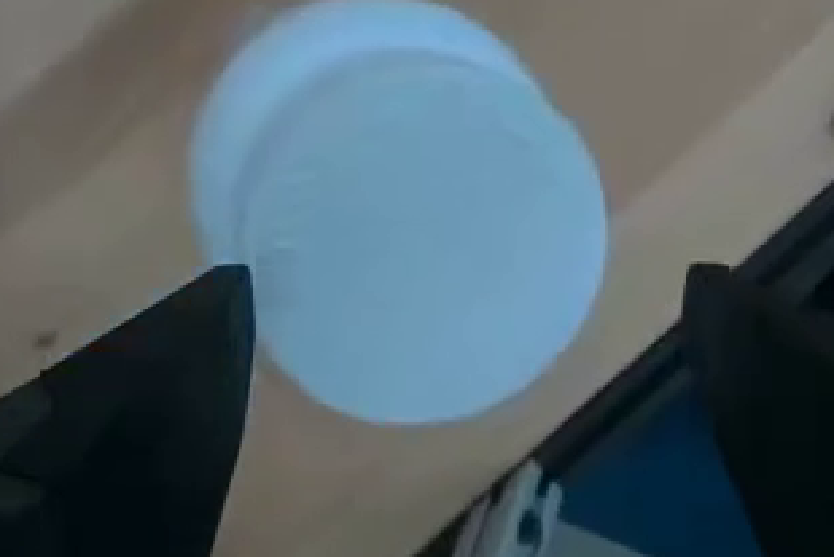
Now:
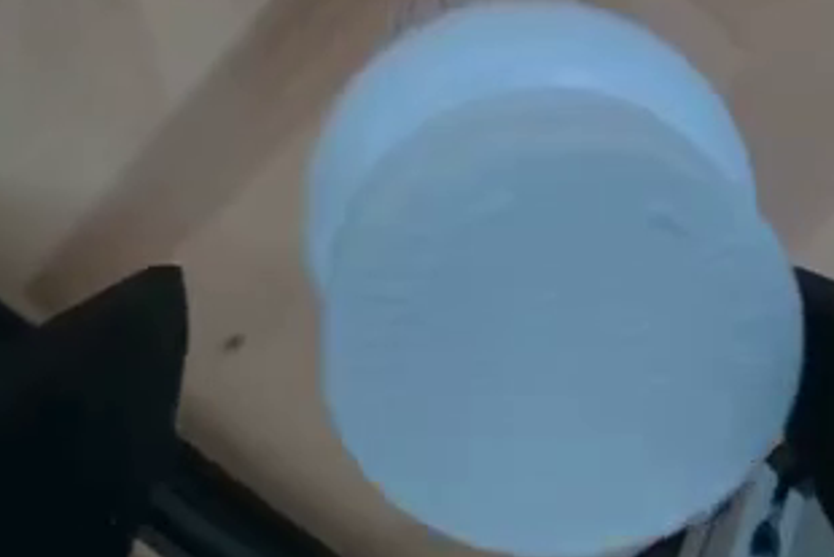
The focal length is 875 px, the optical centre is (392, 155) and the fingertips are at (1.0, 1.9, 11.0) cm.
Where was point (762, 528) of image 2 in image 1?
[527, 517]
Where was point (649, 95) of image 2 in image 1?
[497, 66]
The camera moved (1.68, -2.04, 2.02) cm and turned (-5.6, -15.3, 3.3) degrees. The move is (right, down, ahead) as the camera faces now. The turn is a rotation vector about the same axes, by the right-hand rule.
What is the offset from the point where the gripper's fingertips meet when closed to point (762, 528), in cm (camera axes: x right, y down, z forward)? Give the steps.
In image 1: (527, 517)
Lens distortion: small
With the camera's turn undone = (527, 517) rotated by (5.6, 15.3, -3.3) degrees = (793, 430)
Disparity in y = 430 − 528 = -98 px
Pixels from centre = 430 − 155 = 275 px
Depth = (focal length × move down − pixels from centre × move ahead) / disparity = (875 × (-2.04) − 275 × 2.02) / (-98) = (-1785 − 555.5) / (-98) = -2340.5 / (-98) = 23.9 cm
Right of the camera = (x − centre x) × depth / focal length = (762 − 392) × 23.9 / 875 = 10.1 cm
Down from the camera = (y − centre y) × depth / focal length = (528 − 155) × 23.9 / 875 = 10.2 cm
Offset = (right, down, depth) − fingertips = (10.1, 10.2, 23.9) − (1.0, 1.9, 11.0) = (9.1, 8.3, 12.9) cm
Between the fingers? no
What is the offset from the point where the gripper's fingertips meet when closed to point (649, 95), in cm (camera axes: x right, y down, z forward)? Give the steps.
In image 1: (497, 66)
Lens distortion: small
With the camera's turn undone = (497, 66) rotated by (5.6, 15.3, -3.3) degrees = (743, -45)
Disparity in y = -45 − 95 = -140 px
Pixels from centre = -45 − 155 = -200 px
Depth = (focal length × move down − pixels from centre × move ahead) / disparity = (875 × (-2.04) − (-200) × 2.02) / (-140) = (-1785 − (-404)) / (-140) = -1381 / (-140) = 9.9 cm
Right of the camera = (x − centre x) × depth / focal length = (649 − 392) × 9.9 / 875 = 2.9 cm
Down from the camera = (y − centre y) × depth / focal length = (95 − 155) × 9.9 / 875 = -0.7 cm
Offset = (right, down, depth) − fingertips = (2.9, -0.7, 9.9) − (1.0, 1.9, 11.0) = (1.9, -2.6, -1.1) cm
Between the fingers? no
